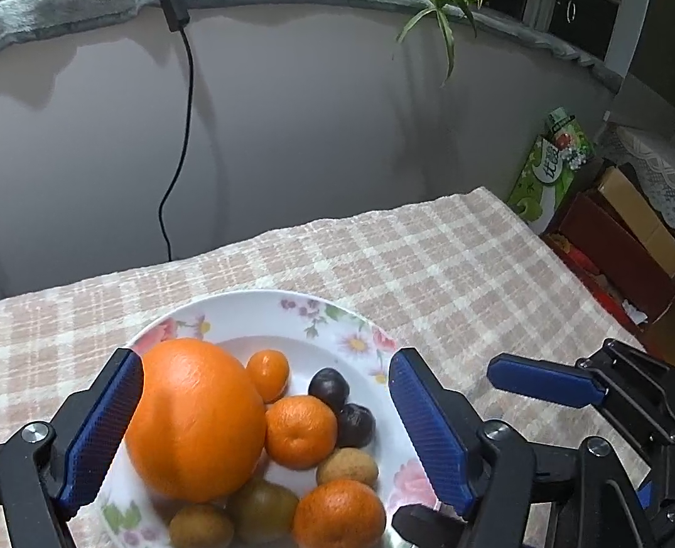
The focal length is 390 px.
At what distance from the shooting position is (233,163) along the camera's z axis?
0.415 m

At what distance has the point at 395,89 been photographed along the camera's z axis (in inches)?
17.92

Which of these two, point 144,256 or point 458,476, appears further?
point 144,256

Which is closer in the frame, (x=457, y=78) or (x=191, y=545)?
(x=191, y=545)

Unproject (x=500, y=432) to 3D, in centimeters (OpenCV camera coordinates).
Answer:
(3.9, 3.7, 7.9)

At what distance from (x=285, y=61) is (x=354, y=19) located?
0.094 m

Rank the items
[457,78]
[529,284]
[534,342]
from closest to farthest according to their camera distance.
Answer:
[534,342] → [529,284] → [457,78]

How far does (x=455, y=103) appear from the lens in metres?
0.527

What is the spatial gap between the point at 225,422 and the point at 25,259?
379 millimetres

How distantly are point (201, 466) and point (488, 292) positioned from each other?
270 millimetres

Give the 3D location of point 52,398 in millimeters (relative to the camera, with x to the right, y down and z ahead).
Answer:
(-164, 78, 175)

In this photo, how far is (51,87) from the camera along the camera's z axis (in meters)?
0.243

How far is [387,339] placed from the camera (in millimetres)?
222

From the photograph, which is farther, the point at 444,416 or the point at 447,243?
the point at 447,243

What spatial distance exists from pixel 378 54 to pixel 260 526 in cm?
46.1

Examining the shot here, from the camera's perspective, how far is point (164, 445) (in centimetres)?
12.8

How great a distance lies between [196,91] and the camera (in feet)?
1.086

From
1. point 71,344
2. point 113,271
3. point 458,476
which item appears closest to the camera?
point 458,476

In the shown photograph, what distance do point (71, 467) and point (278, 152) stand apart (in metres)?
0.422

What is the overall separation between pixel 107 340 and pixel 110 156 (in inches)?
8.40

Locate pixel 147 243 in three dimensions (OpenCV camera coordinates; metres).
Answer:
(-0.228, -0.035, 0.424)

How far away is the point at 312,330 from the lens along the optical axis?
0.749 feet

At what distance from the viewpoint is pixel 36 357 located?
188 mm
